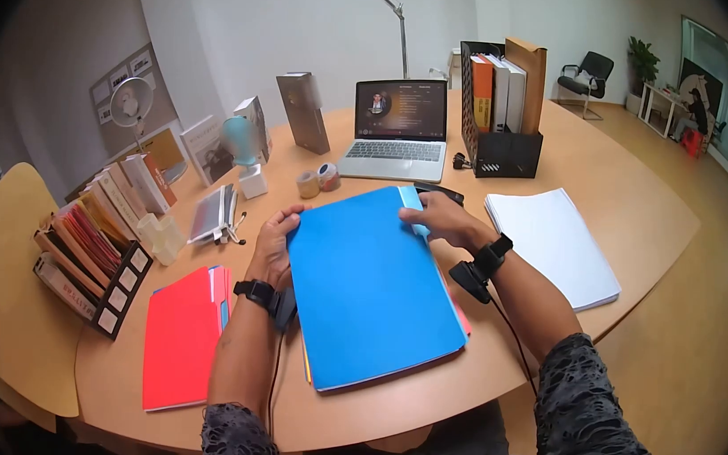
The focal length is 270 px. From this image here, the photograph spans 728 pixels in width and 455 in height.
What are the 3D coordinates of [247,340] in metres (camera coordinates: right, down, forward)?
(-0.160, 0.154, 0.327)

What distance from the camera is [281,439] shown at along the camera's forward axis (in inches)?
11.50

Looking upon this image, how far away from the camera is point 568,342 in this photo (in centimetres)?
23.0

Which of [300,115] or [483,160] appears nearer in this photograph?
[483,160]

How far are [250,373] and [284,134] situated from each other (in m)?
0.945

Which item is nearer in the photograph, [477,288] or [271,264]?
[477,288]

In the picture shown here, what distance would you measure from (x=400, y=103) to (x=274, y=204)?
1.644ft

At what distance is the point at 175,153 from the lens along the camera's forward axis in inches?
82.73

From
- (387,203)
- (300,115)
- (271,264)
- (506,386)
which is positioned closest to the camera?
(506,386)

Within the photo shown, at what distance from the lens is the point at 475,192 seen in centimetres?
60.7

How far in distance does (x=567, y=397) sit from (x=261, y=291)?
0.424 metres

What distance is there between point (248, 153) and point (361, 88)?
433mm

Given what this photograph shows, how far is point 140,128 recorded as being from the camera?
604 millimetres

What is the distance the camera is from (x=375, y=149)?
2.649ft

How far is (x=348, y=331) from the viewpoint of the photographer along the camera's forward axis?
380mm

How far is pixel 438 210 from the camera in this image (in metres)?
0.399

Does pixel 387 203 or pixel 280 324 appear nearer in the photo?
pixel 280 324

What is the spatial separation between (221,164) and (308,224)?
24.52 inches

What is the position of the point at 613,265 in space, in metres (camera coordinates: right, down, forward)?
(0.916, 0.131, 0.678)

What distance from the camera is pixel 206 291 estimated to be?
493mm

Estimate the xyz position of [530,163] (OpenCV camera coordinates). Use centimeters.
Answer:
(43.2, -16.8, 60.0)

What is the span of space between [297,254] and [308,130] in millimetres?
511

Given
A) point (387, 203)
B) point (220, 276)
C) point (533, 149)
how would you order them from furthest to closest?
point (533, 149), point (220, 276), point (387, 203)
